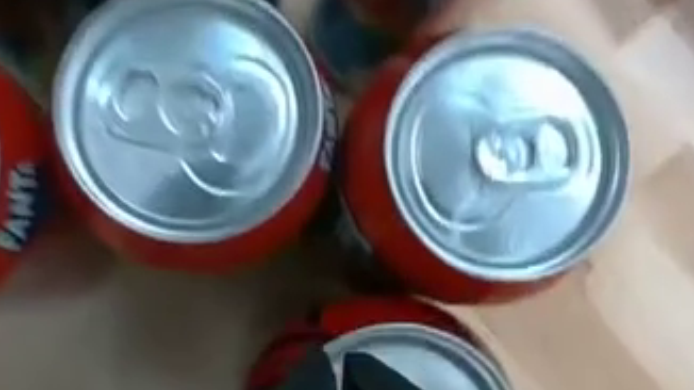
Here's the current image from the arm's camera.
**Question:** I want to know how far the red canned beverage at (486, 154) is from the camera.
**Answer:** 5.8 inches

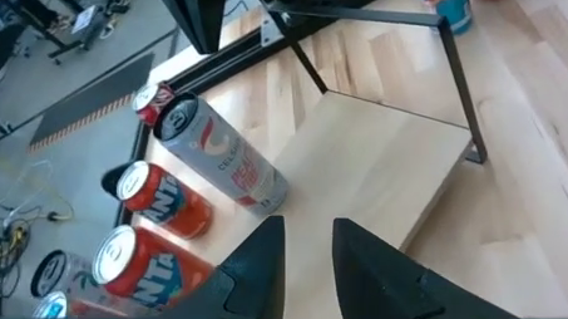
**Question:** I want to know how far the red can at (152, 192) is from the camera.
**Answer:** 19.4 inches

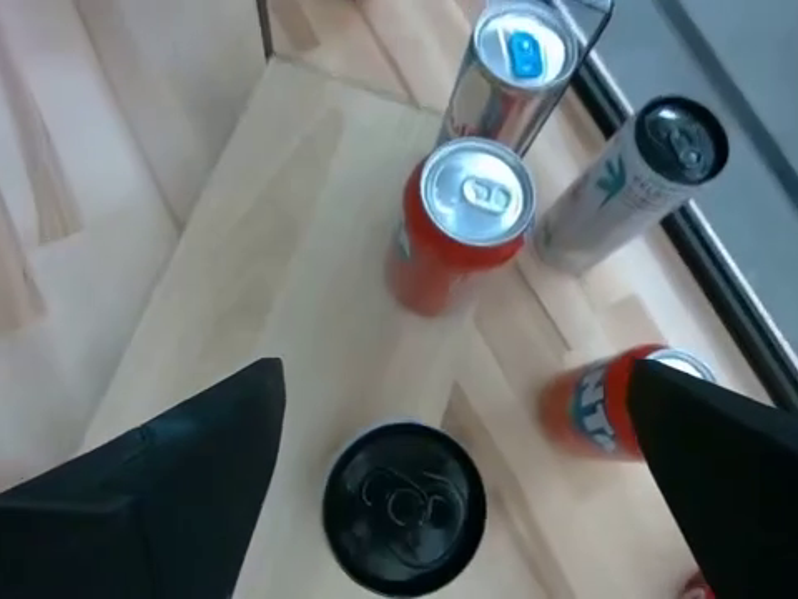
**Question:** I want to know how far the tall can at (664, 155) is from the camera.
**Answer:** 11.2 inches

